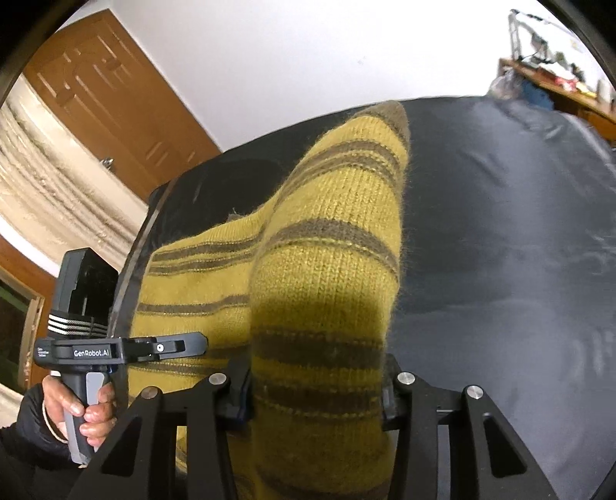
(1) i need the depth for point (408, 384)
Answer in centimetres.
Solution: Roughly 7.2 cm.
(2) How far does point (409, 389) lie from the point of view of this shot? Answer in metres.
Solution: That's 0.069 m.
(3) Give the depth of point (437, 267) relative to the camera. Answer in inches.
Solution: I'd estimate 7.8 in.
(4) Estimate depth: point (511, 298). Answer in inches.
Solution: I'd say 6.1 in.
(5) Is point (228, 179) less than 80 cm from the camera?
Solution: yes
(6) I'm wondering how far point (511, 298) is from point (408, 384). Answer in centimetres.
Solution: It's about 16.6 cm.
